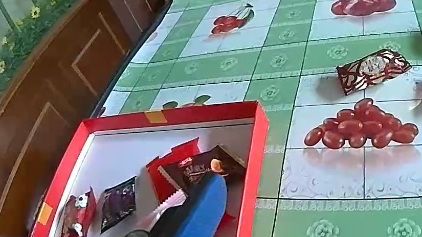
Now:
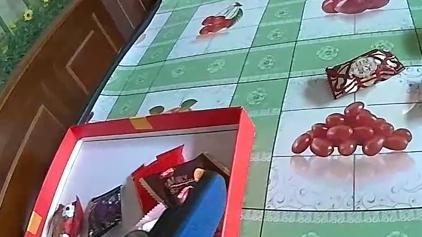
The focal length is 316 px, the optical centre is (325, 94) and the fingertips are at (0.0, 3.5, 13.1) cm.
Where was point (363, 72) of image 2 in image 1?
[373, 70]
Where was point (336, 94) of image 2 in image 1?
[346, 91]
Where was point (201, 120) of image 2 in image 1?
[215, 114]
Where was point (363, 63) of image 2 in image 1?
[372, 61]
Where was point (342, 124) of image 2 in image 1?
[353, 119]
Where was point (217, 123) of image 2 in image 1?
[231, 118]
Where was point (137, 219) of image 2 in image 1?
[151, 209]
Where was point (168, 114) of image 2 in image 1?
[181, 109]
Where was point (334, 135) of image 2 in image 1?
[345, 129]
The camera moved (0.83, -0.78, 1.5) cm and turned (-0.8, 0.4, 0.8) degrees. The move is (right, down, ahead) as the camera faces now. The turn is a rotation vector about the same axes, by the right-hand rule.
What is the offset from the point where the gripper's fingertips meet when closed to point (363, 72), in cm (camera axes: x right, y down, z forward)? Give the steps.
Same point in image 1: (373, 70)
Lens distortion: small
Without the rotation = (373, 70) rotated by (0.8, -0.4, -0.8) degrees = (370, 65)
Parallax in x = 370 − 363 = 7 px, too small to triangulate
Depth ≈ 27.2 cm
Right of the camera = (x − centre x) × depth ÷ focal length = (363 − 325) × 27.2 ÷ 316 = 3.3 cm
Down from the camera = (y − centre y) × depth ÷ focal length = (72 − 94) × 27.2 ÷ 316 = -1.9 cm
Offset = (right, down, depth) − fingertips = (3.3, -1.9, 27.2) − (0.0, 3.5, 13.1) = (3.3, -5.4, 14.1) cm
Would the fingertips close on that exact spot? no
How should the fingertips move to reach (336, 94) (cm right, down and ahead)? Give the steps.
Same point in image 1: (346, 91)
Lens distortion: small
Without the rotation = (346, 91) rotated by (0.8, -0.4, -0.8) degrees = (344, 86)
Parallax in x = 344 − 336 = 8 px, too small to triangulate
Depth ≈ 28.0 cm
Right of the camera = (x − centre x) × depth ÷ focal length = (336 − 325) × 28.0 ÷ 316 = 1.0 cm
Down from the camera = (y − centre y) × depth ÷ focal length = (94 − 94) × 28.0 ÷ 316 = 0.0 cm
Offset = (right, down, depth) − fingertips = (1.0, 0.0, 28.0) − (0.0, 3.5, 13.1) = (1.0, -3.5, 14.9) cm
Would the fingertips close on that exact spot? no
